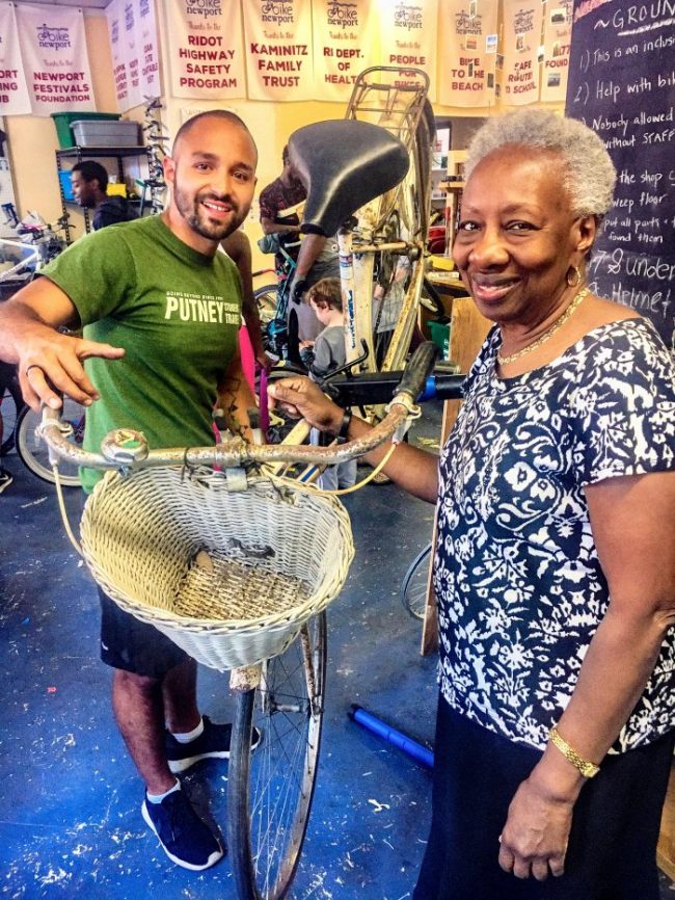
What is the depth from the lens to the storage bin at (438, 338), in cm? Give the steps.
Edge pixels: (441, 322), (441, 360)
Actual size parallel to the image plane: about 28.7 cm
Size in pixels = 360 - 322 = 38 px
Focal length: about 640 px
Depth = focal length * actual size / size in pixels = 640 * 28.7 / 38 = 483.4 cm
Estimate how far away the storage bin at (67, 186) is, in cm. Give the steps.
Edge pixels: (64, 170), (68, 203)
Actual size parallel to the image plane: about 33.6 cm
Size in pixels = sqrt((68 - 64)^2 + (203 - 170)^2) = 33 px
Depth = focal length * actual size / size in pixels = 640 * 33.6 / 33 = 651.6 cm
